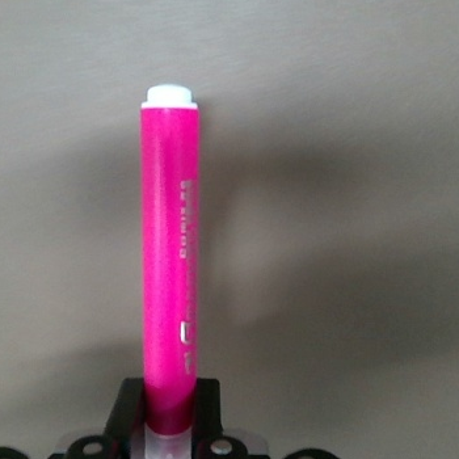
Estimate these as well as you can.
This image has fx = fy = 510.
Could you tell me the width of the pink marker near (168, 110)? It measures about 1.4 cm.
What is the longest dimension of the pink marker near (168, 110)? It measures roughly 9.5 cm.
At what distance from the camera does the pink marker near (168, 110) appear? Around 12.2 cm.
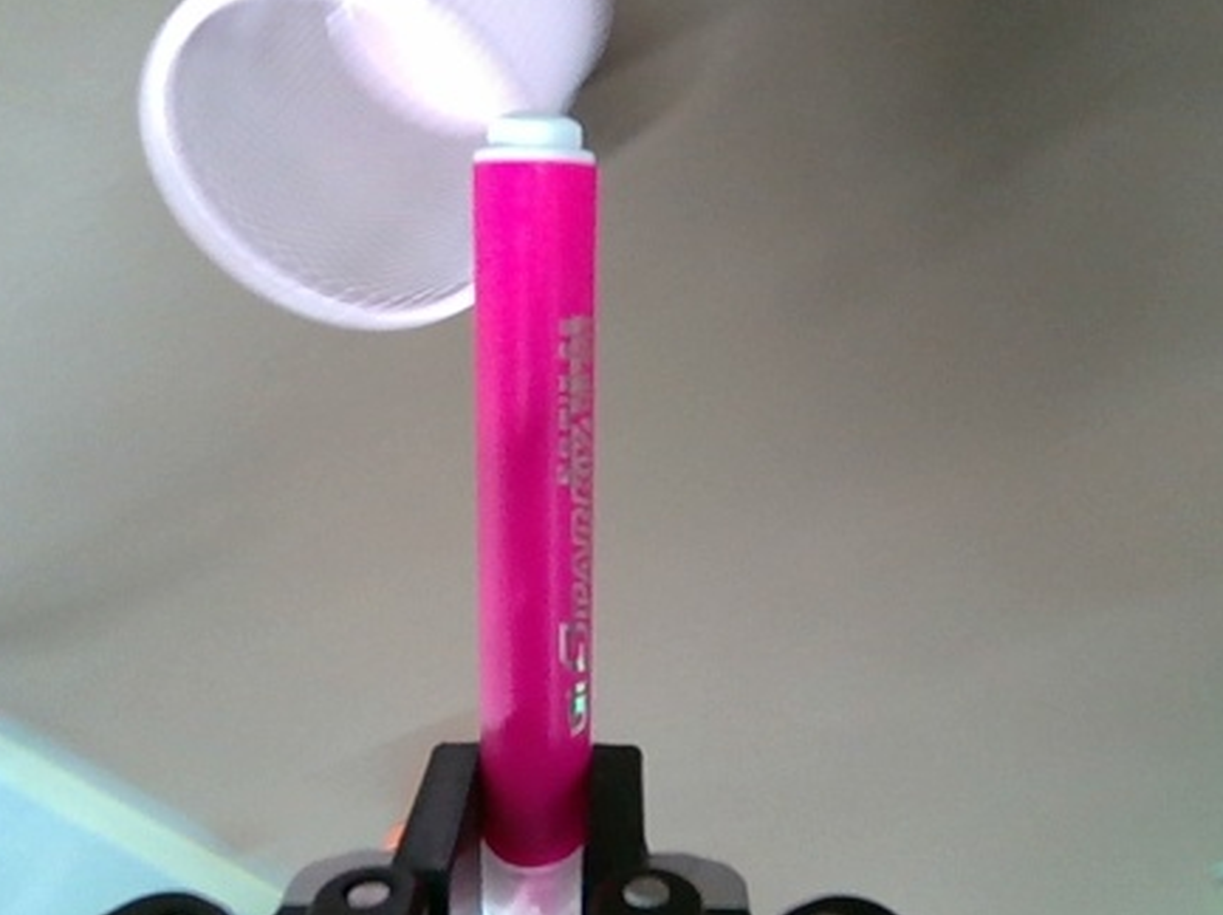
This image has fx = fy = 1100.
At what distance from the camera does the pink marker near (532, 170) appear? Around 12.3 cm.
